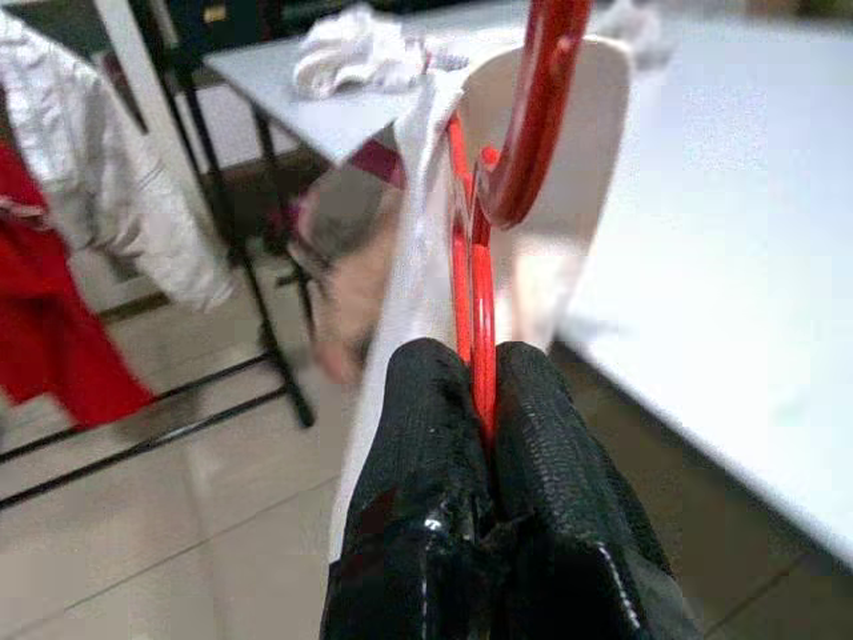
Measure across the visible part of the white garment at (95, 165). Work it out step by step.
Real span ~ 17.3 cm
Endpoints: (47, 198), (143, 134)
Apparent span = sqrt((143 - 47)**2 + (198 - 134)**2) = 115 px
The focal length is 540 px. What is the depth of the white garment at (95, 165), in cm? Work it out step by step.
Distance from the camera = focal length * real span / apparent span = 540 * 17.3 / 115 = 81.2 cm
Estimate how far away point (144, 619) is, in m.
0.86
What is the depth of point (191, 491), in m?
1.04
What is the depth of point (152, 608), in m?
0.87
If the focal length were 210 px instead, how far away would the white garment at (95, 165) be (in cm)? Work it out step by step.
Distance from the camera = focal length * real span / apparent span = 210 * 17.3 / 115 = 31.6 cm
